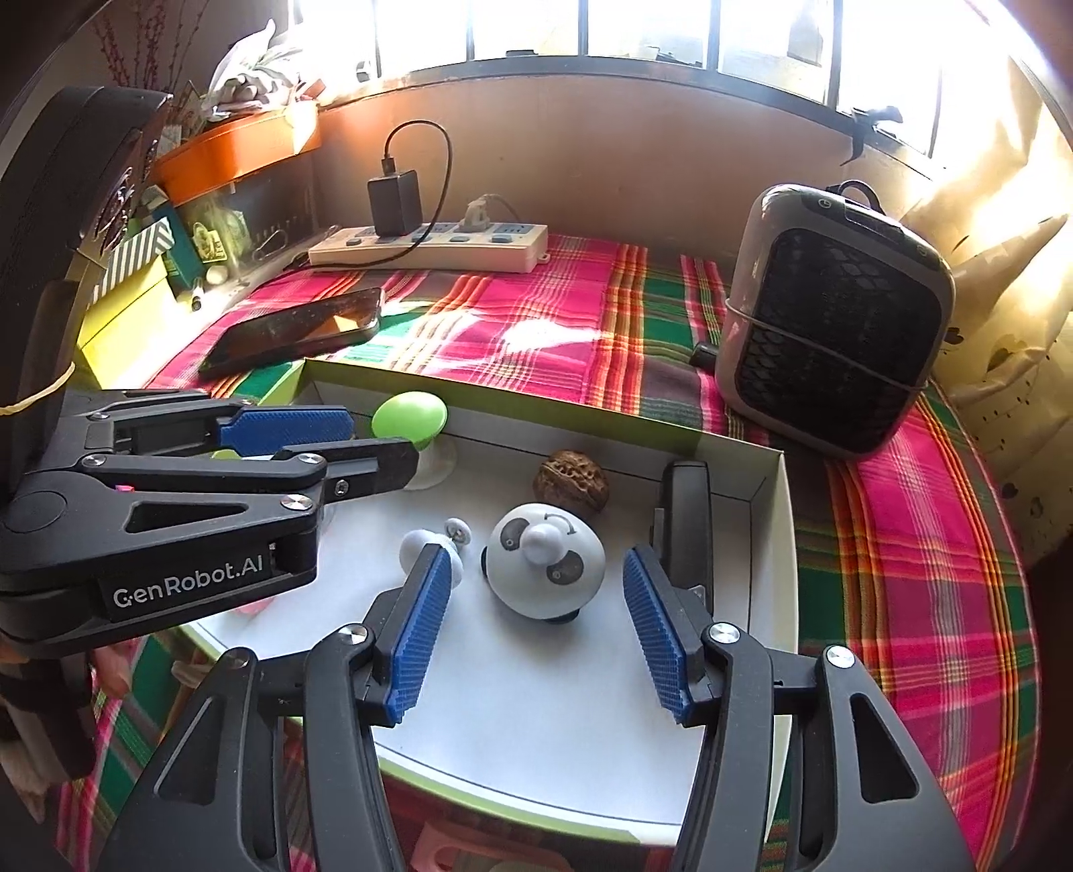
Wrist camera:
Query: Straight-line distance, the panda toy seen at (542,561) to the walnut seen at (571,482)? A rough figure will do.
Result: Around 3 centimeters, point to point.
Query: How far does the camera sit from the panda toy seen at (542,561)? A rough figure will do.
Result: About 14 centimeters.
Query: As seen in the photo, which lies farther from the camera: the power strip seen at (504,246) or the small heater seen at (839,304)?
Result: Looks like the power strip.
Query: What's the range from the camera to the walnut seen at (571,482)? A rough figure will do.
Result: I'd estimate 15 centimeters.
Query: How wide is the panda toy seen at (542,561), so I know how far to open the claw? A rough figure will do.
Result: I'd say 4 centimeters.
